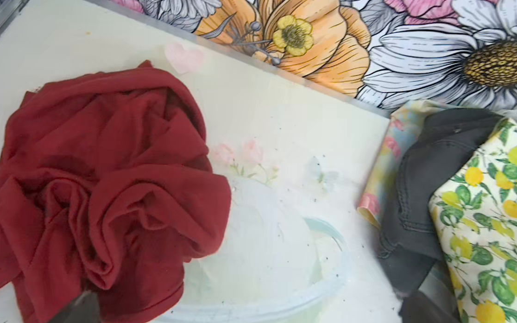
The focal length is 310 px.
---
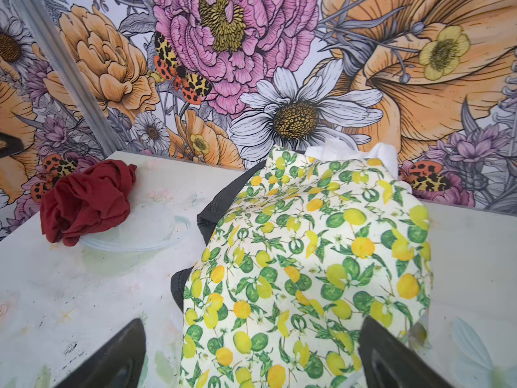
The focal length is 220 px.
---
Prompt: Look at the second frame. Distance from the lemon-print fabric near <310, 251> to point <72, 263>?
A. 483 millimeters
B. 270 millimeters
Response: A

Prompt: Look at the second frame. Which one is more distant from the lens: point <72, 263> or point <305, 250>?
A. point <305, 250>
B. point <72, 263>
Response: B

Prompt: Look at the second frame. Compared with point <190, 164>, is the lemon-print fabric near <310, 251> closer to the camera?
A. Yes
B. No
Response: A

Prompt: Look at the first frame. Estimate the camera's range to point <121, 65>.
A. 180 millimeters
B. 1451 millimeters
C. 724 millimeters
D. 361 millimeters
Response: D

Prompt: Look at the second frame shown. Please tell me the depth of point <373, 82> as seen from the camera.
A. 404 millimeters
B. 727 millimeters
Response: A

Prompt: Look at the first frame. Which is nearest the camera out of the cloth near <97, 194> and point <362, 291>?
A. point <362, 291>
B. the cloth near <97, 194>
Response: B

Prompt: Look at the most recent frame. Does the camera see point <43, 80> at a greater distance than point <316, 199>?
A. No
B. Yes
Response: B

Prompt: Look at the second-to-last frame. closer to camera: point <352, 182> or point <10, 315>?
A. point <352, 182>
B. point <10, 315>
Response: B

